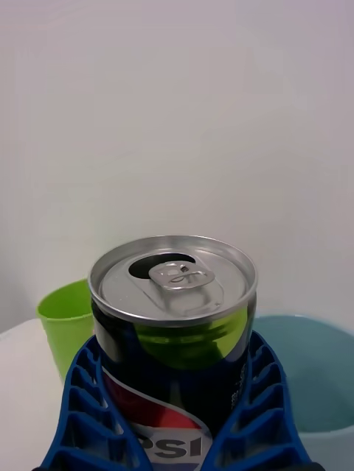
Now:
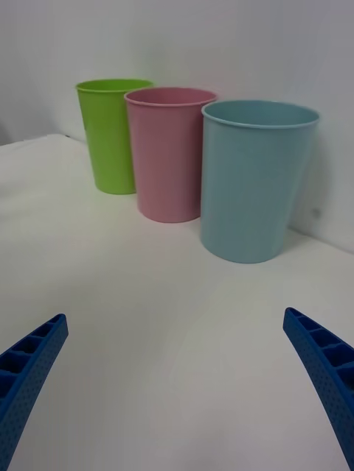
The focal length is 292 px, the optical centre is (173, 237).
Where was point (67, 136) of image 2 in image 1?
hidden
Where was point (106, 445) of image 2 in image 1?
out of view
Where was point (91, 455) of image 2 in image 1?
out of view
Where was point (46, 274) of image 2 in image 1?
out of view
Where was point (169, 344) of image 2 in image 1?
out of view
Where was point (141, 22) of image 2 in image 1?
[109, 224]
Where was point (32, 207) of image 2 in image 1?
out of view
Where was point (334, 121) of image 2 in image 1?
out of view
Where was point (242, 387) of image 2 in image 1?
out of view
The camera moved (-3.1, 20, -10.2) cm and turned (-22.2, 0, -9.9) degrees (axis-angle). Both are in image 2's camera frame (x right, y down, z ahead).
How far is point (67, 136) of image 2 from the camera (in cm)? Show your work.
Match in image 1: hidden, so can't triangulate
Estimated depth: about 103.3 cm
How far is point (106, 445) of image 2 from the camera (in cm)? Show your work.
Match in image 1: out of view, so can't triangulate
Estimated depth: about 26.7 cm
